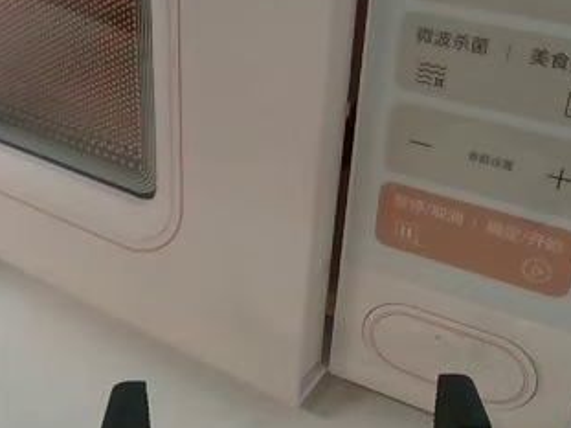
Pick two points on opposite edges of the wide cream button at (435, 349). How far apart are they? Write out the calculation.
True span ≈ 5.8 cm
Edge pixels: (364, 324), (537, 386)
Apparent span = √((537 − 364)² + (386 − 324)²) = 184 px
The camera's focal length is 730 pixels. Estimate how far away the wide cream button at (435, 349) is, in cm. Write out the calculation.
Depth = focal length × true span / apparent span = 730 × 5.8 / 184 = 23.0 cm
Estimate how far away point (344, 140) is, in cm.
22.9
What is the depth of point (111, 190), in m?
0.272
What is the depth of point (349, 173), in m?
0.235
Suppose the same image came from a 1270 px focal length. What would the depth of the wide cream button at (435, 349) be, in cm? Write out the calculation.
Depth = focal length × true span / apparent span = 1270 × 5.8 / 184 = 40.0 cm
